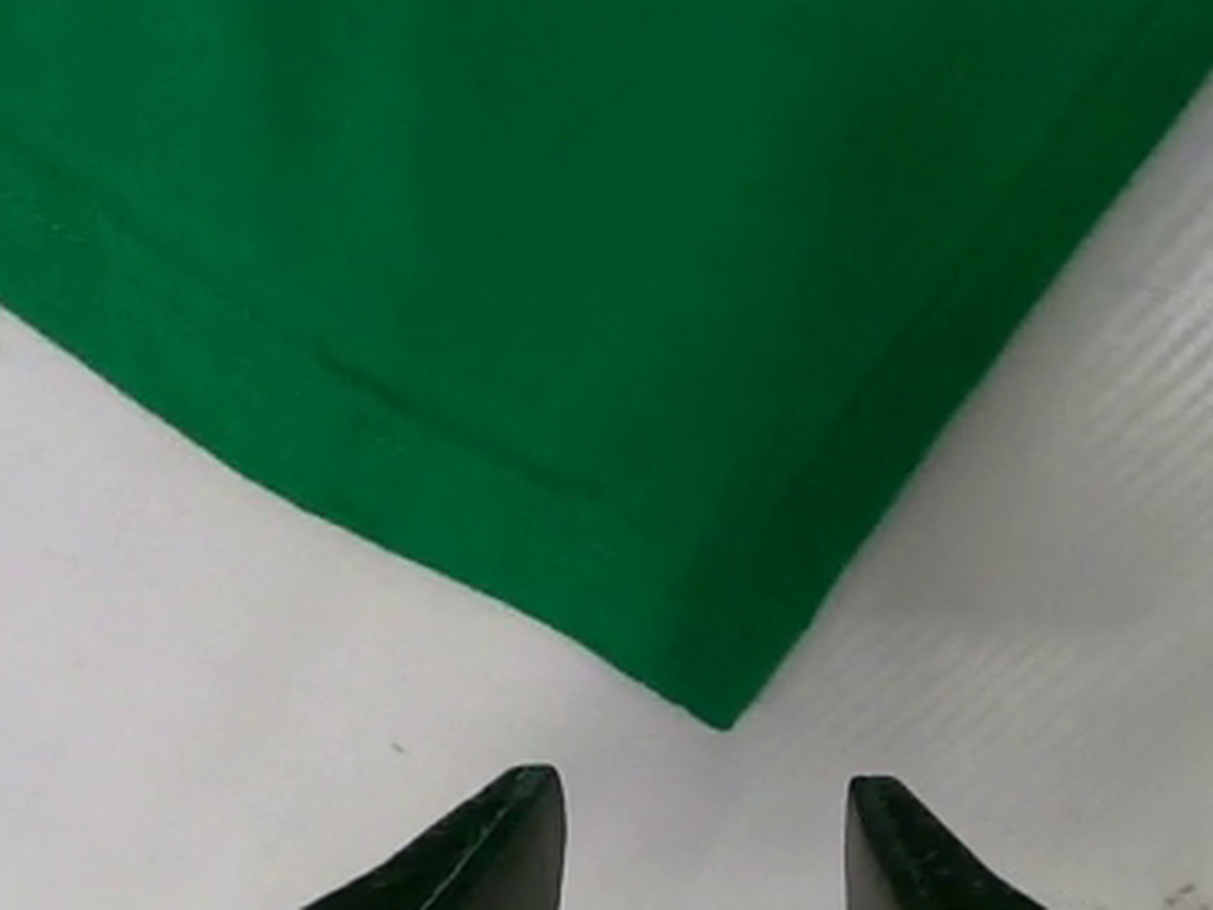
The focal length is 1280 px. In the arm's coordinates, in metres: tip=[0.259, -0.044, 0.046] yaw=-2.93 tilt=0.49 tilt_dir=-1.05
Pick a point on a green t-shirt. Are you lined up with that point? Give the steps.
Green t-shirt: at (562, 207)
Where the gripper would land: (750, 673)
Offset right in the image ≈ -0.022 m
Offset up in the image ≈ 0.062 m
Image right, in the arm's axes = (cos(yaw), sin(yaw)) = (cos(-2.93), sin(-2.93)) = (-0.978, -0.210)
Image up, in the arm's axes = (-sin(yaw), cos(yaw)) = (0.210, -0.978)
Move = offset right × image right + offset up × image up = -0.022 × (-0.978, -0.210) + 0.062 × (0.210, -0.978) = (0.035, -0.056) m
New position = tip + move = (0.259, -0.044) + (0.035, -0.056) = (0.294, -0.100) m
Distance to move = √(0.035² + (-0.056)²) = 0.066 m
Lined up (within 0.02 m)? 0.066 ≥ 0.02, so no
